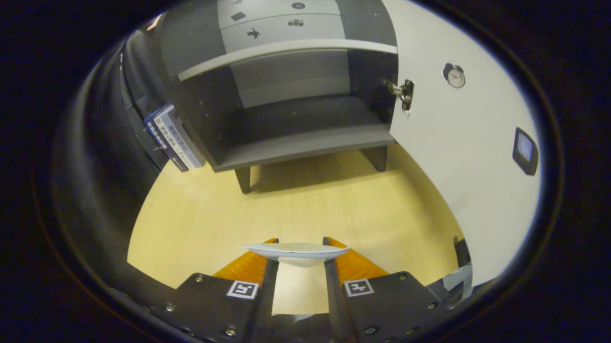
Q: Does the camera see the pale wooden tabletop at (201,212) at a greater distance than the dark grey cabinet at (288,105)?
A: No.
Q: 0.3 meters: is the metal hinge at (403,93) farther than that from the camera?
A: No.
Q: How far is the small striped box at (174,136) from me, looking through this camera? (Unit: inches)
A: About 14.4 inches.
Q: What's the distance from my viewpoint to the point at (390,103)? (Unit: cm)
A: About 26.4 centimeters.
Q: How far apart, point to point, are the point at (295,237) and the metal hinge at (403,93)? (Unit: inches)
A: About 12.6 inches.
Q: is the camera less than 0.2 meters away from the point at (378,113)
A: No.
